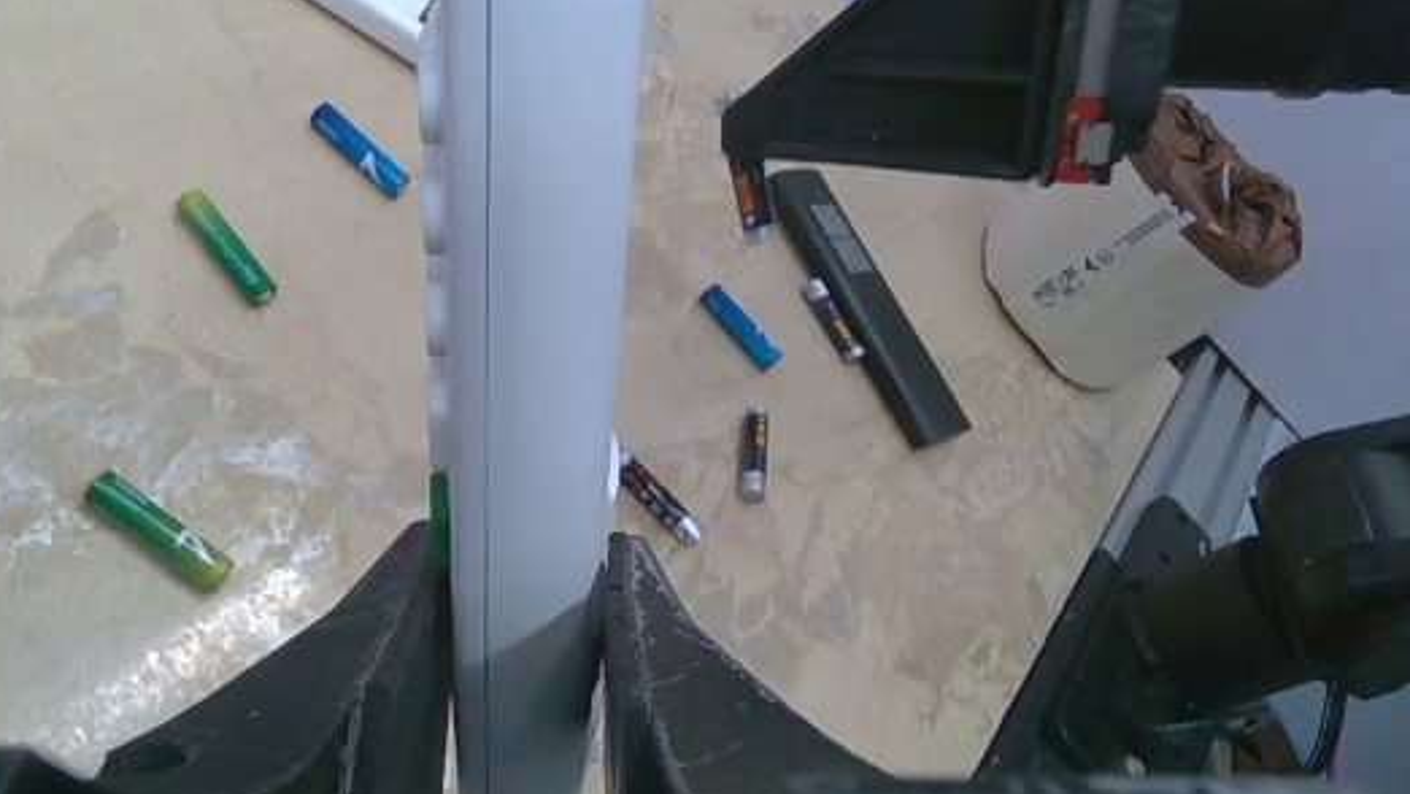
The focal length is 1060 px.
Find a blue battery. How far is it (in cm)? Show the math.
Pixel: (349, 141)
Edge pixels: (317, 112), (401, 188)
Size in pixels = sqrt((401 - 317)^2 + (188 - 112)^2) = 113 px
Actual size: about 4.2 cm
Depth = focal length * actual size / size in pixels = 1060 * 4.2 / 113 = 39.4 cm
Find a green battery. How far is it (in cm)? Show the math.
Pixel: (112, 492)
Edge pixels: (91, 481), (223, 580)
Size in pixels = sqrt((223 - 91)^2 + (580 - 481)^2) = 165 px
Actual size: about 4.3 cm
Depth = focal length * actual size / size in pixels = 1060 * 4.3 / 165 = 27.6 cm
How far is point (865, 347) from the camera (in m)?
0.490
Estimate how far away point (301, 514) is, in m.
0.313
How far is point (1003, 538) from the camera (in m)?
0.481
